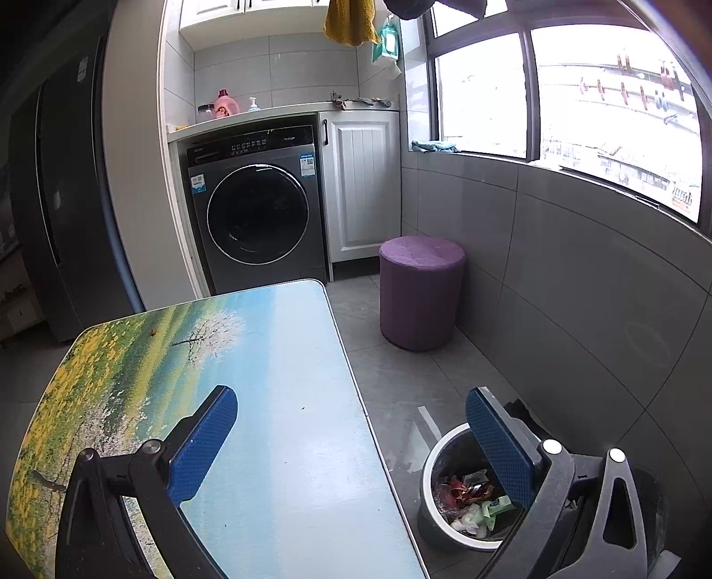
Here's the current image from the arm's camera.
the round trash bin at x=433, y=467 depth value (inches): 15
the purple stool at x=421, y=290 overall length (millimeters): 439
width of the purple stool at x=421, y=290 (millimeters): 288
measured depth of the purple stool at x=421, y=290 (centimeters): 85
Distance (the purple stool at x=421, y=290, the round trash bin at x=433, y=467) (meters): 0.58
